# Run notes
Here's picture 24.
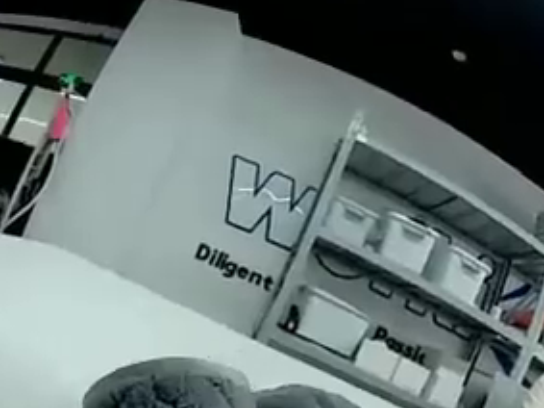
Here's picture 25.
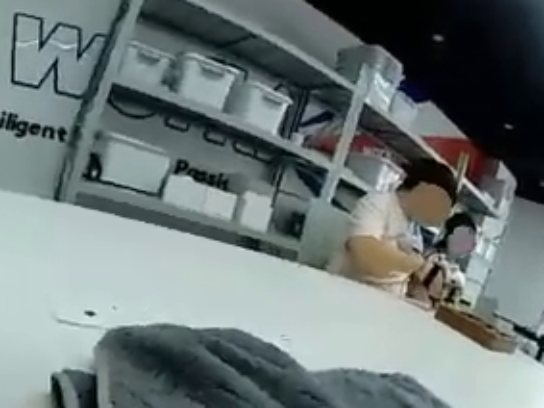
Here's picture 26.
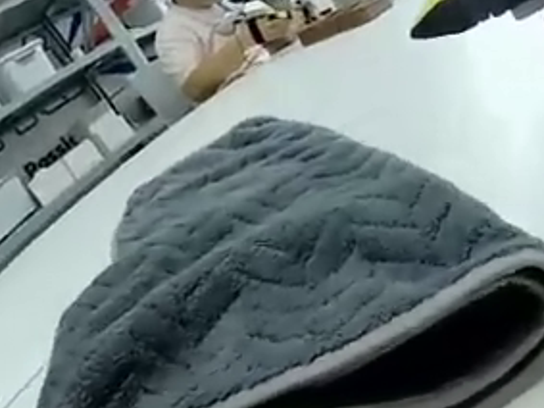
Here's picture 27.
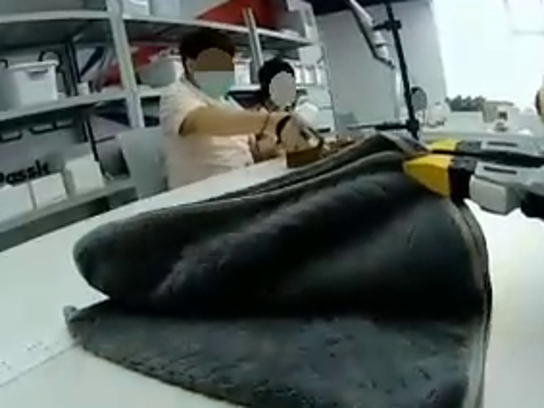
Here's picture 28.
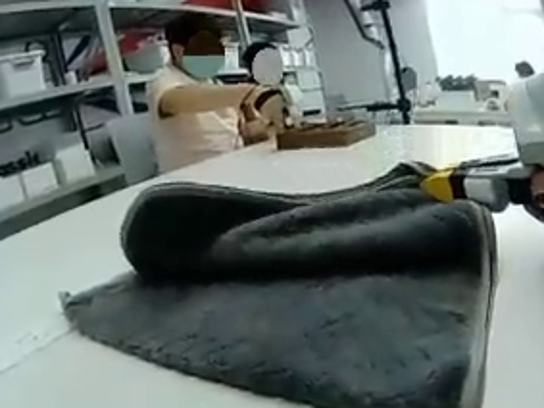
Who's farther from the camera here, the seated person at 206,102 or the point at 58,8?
point at 58,8
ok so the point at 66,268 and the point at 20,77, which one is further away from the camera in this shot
point at 20,77
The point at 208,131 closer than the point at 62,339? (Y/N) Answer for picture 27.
N.
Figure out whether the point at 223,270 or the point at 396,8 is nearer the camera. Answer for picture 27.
point at 223,270
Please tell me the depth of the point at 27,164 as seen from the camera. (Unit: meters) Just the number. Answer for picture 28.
2.4
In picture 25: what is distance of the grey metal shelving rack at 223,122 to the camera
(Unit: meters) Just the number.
2.2
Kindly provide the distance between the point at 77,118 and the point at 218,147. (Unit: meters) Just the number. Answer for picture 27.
1.7
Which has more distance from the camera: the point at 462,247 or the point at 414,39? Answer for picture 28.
point at 414,39
